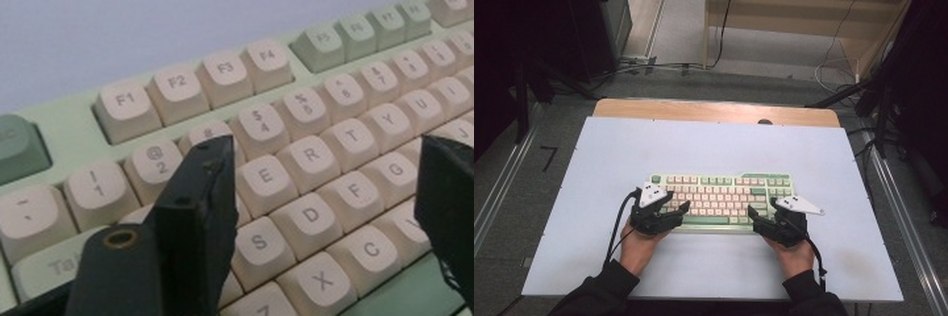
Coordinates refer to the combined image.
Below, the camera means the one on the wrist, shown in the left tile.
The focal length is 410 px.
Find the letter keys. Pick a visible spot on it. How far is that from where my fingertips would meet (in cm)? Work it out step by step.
Where the fingertips would meet: pixel (322, 169), depth ~ 11.2 cm
Letter keys: pixel (330, 209), depth ~ 12.9 cm
Ahead = object depth - fingertip depth = 12.9 - 11.2 = 1.7 cm
Right of the fingertips ~ 0.4 cm
Down from the fingertips ~ 1.3 cm
Straight-line distance = sqrt(ahead**2 + right**2 + down**2) = sqrt(1.7**2 + 0.4**2 + 1.3**2) = 2.2 cm
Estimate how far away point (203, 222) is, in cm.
7.0
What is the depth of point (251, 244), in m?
0.119
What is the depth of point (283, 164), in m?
0.140
